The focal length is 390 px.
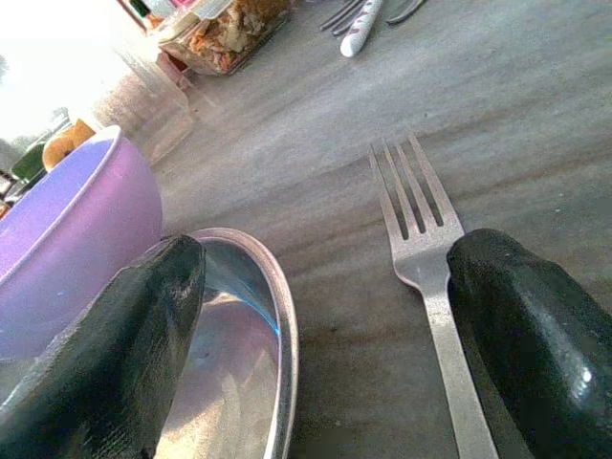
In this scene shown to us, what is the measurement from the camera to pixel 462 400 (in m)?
0.079

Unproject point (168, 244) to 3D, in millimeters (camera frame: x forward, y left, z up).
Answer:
(92, 32, -5)

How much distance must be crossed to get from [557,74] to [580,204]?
57 millimetres

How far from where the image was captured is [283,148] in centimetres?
20.7

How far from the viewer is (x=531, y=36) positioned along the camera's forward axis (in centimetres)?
14.6

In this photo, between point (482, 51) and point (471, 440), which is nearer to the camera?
point (471, 440)

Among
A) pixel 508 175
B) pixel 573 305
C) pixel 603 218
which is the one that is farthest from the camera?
pixel 508 175

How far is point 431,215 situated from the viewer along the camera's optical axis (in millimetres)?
117

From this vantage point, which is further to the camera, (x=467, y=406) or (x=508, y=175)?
(x=508, y=175)

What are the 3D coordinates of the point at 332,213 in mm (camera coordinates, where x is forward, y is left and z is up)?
(146, -11, 4)

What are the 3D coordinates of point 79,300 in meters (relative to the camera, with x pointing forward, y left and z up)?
(0.165, 0.097, -0.033)

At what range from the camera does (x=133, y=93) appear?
32.4cm

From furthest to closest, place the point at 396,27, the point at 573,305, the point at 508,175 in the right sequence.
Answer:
the point at 396,27 → the point at 508,175 → the point at 573,305

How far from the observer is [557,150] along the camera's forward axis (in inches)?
4.21

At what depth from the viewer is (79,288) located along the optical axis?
164mm

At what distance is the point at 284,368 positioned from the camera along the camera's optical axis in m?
0.092

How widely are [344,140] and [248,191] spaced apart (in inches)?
2.23

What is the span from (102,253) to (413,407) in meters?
0.143

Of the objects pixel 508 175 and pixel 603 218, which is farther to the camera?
pixel 508 175

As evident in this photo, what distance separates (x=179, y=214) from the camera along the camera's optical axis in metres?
0.231

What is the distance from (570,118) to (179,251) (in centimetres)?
11.5

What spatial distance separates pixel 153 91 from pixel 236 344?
269mm

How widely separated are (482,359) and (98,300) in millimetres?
79
